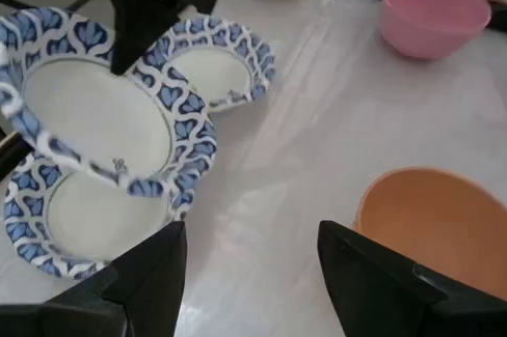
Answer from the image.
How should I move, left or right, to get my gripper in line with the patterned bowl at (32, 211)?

Left.

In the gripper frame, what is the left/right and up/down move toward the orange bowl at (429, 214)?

0.212 meters to the right and 0.100 meters down.

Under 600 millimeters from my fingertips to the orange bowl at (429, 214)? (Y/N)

Y.

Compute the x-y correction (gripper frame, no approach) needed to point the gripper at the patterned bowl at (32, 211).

0.209 meters to the left and 0.095 meters down.

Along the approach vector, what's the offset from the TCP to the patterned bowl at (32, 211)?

0.223 meters.

